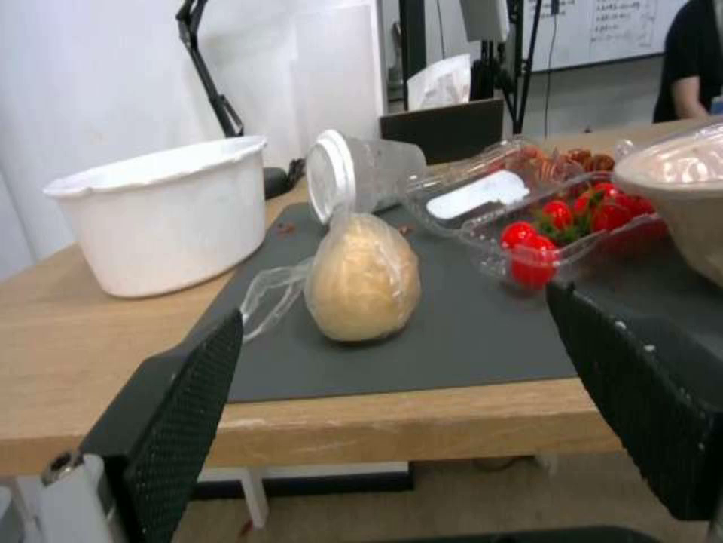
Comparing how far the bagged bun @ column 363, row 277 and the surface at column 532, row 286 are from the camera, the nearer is the bagged bun @ column 363, row 277.
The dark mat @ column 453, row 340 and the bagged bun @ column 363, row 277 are 0.069 metres apart.
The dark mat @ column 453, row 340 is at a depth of 0.247 metres.
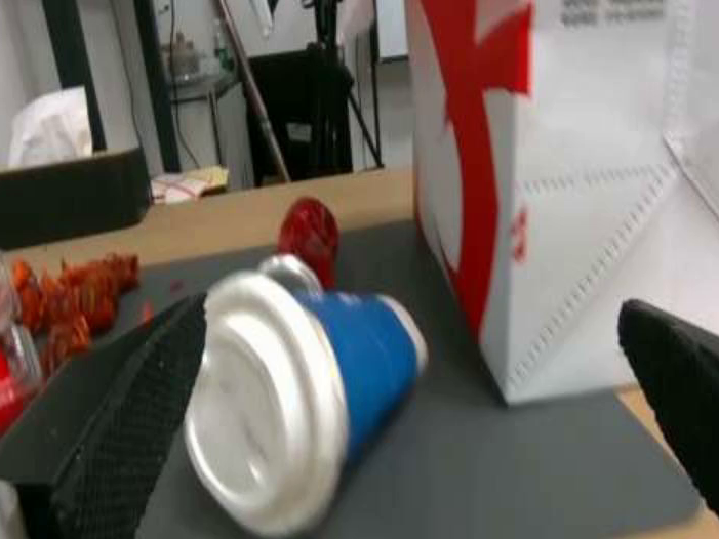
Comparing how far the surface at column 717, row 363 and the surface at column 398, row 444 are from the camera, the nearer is the surface at column 717, row 363.
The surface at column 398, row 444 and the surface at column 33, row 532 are 0.168 metres apart.
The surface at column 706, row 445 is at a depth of 0.091 metres.
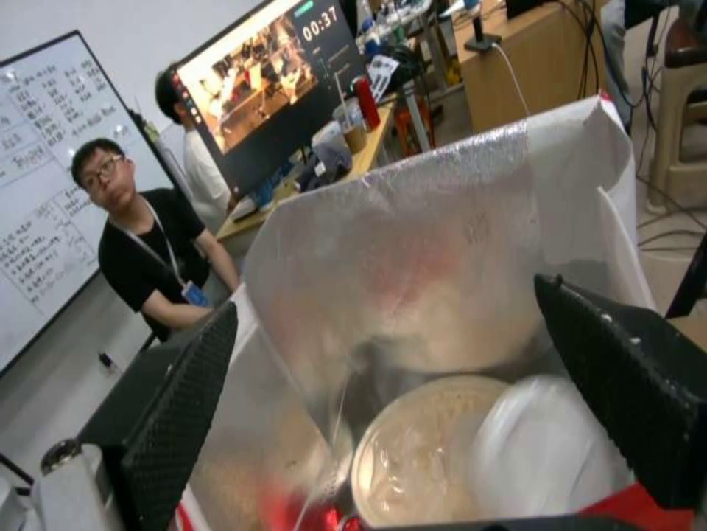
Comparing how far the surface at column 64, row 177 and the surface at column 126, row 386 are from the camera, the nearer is the surface at column 126, row 386.
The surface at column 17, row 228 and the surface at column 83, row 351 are 0.633 metres apart.
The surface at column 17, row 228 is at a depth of 1.730 metres.
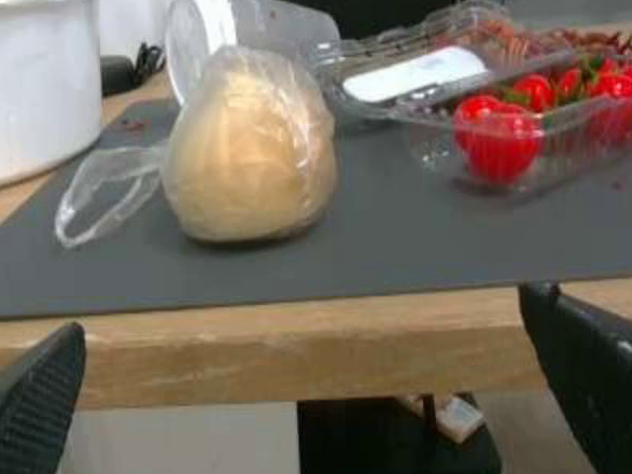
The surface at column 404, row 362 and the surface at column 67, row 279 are 0.147 metres apart.
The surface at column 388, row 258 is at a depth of 0.228 metres.
